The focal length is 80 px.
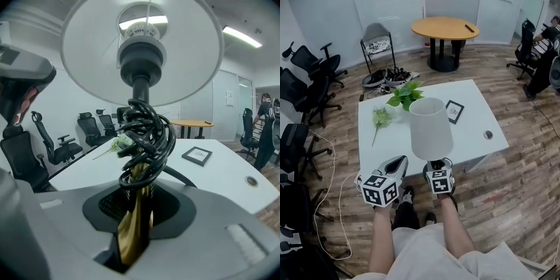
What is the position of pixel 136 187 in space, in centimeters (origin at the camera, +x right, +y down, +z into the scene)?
(-0.4, 4.6, 7.3)

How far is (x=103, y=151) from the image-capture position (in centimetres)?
47.4

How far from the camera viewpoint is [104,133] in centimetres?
247.7

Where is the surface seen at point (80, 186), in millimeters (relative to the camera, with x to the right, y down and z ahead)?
(-207, 159, 230)

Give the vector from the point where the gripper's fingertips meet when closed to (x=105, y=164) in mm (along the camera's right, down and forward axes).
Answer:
(-151, 61, 243)

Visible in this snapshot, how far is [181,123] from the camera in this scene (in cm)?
155.3

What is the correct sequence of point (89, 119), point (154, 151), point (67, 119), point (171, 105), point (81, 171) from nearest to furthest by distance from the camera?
1. point (154, 151)
2. point (81, 171)
3. point (67, 119)
4. point (89, 119)
5. point (171, 105)

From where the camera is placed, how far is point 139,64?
8.3 cm

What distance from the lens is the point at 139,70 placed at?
8.7cm

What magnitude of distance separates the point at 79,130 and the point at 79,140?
0.804 feet

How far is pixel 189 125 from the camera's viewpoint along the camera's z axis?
132.2cm

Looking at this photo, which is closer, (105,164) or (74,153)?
(105,164)

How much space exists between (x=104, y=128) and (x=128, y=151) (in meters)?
2.648

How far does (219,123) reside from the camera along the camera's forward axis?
186.6 cm

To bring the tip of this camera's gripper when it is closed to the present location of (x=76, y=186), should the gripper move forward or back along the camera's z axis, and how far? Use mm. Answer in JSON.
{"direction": "forward", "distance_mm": 120}

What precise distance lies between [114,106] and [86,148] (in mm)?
1573

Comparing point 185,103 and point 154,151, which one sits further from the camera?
point 185,103

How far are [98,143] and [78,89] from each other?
1430 mm

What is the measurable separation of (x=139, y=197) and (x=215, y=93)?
2.981m

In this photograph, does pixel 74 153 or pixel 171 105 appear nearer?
pixel 74 153

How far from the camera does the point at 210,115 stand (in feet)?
6.150

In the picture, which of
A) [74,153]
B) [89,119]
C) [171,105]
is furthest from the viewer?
[171,105]

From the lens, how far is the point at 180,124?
1.458 metres

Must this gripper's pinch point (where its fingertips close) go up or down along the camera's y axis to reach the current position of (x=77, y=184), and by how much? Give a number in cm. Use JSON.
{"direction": "down", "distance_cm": 10.7}

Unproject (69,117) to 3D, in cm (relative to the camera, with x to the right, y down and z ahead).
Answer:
(-152.6, -48.1, 145.8)

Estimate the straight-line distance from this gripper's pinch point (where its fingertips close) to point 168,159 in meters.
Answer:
0.291

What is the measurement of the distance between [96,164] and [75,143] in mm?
1340
